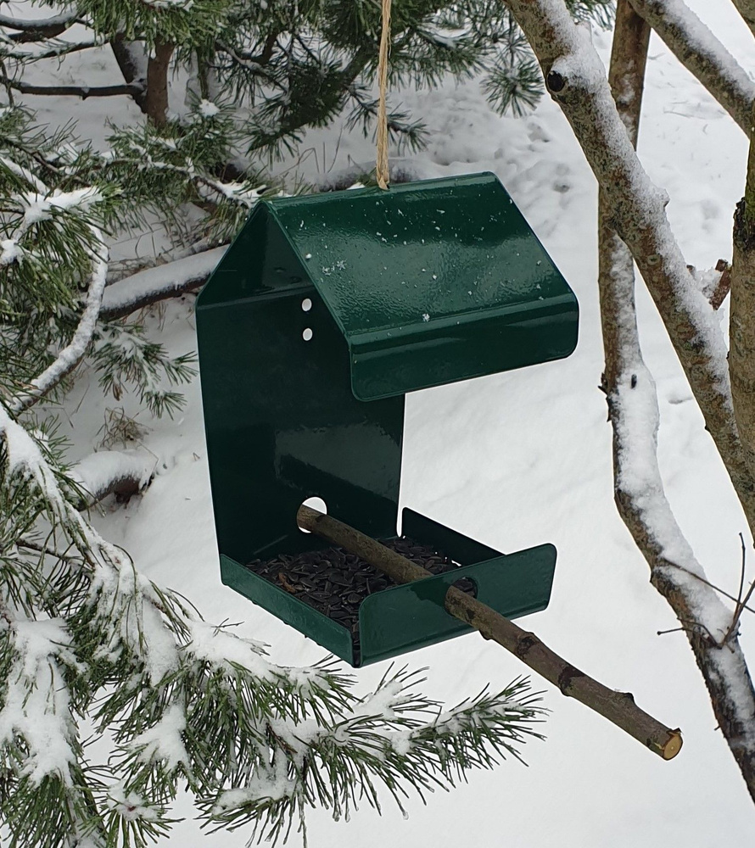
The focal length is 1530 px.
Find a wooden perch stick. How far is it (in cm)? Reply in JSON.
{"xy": [504, 635], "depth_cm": 65.1}
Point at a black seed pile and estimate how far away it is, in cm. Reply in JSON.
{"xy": [343, 577], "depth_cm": 77.9}
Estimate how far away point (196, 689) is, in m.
0.69
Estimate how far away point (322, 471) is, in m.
0.81
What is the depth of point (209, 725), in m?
0.70
